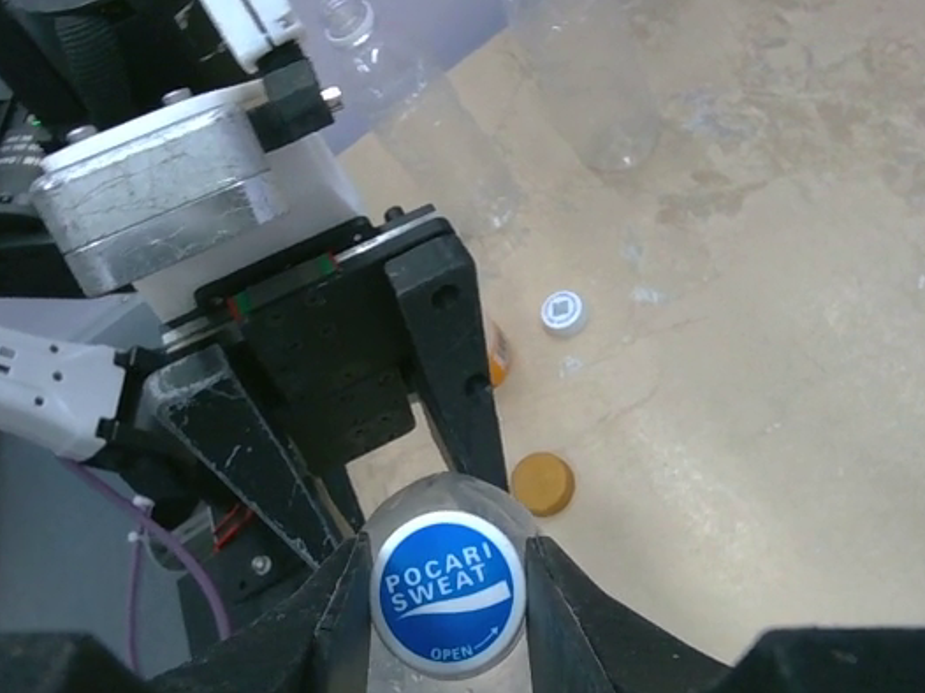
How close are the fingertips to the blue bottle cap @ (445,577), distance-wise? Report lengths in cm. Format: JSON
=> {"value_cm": 2.2}
